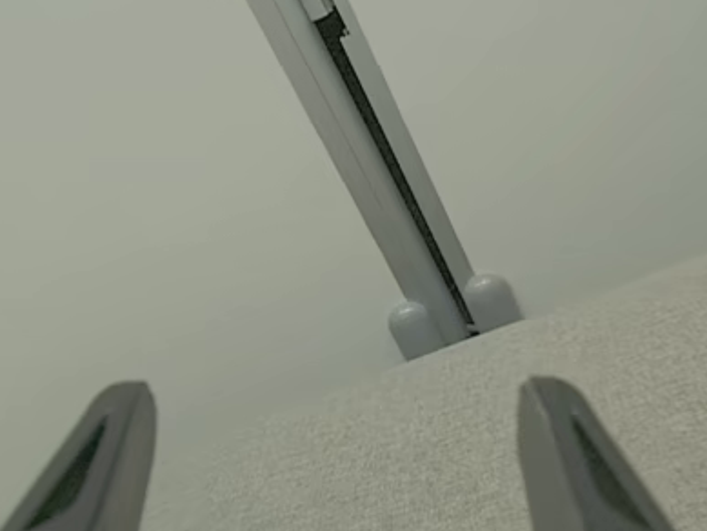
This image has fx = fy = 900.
Q1. Please tell me the depth of pixel (2,270) as seen from the camera. (in meters)
A1. about 0.790 m

Q2. What's the depth to pixel (420,495)? (in meters)
A2. about 0.336 m

Q3. What distance is pixel (362,113) from the camera at? (in meters)
A3. about 0.719 m

Q4. Need depth of pixel (562,199) from the camera. (in meters)
A4. about 0.721 m

Q5. How far is pixel (362,113) away from pixel (80,110)? (in meters)
A5. about 0.228 m

Q6. depth of pixel (80,110)
(in meters)
A6. about 0.719 m

